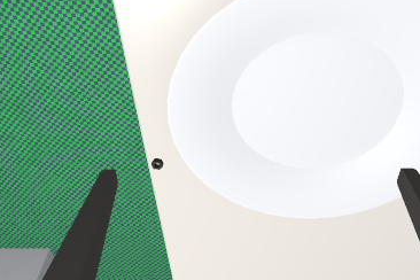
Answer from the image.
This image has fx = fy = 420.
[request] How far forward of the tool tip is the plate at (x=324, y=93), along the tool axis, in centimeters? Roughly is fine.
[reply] Ignoring sideways offset, the plate at (x=324, y=93) is ahead of the fingertips along the tool axis by 18 centimeters.
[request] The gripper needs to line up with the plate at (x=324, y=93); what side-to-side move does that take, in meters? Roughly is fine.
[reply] The lateral shift required before the jaws line up with the plate at (x=324, y=93) is 0.07 meters to the right.
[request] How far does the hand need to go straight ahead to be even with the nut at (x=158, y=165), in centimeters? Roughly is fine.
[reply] Along where the gripper points, the separation between its tips and the nut at (x=158, y=165) is 19 centimeters.
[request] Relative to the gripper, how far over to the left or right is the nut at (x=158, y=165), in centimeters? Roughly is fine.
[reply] The lateral offset of the nut at (x=158, y=165) from the gripper fingertips is 7 centimeters to the left.
